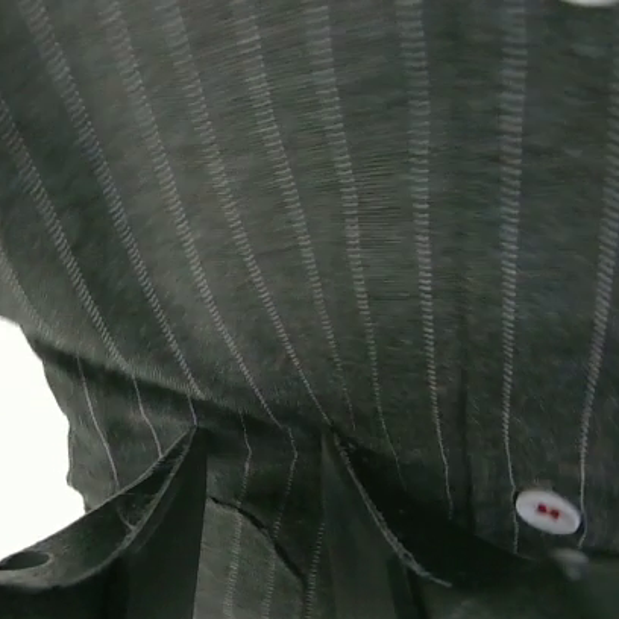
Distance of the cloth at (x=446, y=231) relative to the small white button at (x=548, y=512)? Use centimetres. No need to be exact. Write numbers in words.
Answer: six centimetres
